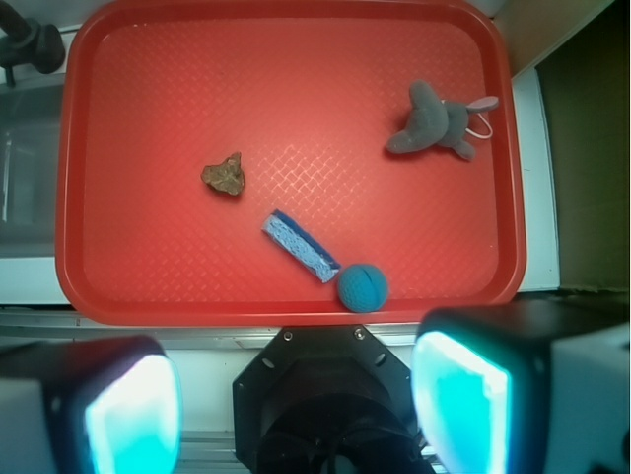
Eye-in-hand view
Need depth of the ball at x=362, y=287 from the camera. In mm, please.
253 mm.
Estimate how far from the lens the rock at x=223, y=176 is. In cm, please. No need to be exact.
25 cm.
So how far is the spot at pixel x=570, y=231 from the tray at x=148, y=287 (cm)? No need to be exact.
38 cm.
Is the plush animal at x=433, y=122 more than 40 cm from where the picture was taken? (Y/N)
N.
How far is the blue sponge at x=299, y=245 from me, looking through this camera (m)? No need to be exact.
0.26 m.
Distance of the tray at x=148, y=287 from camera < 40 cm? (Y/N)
Y.
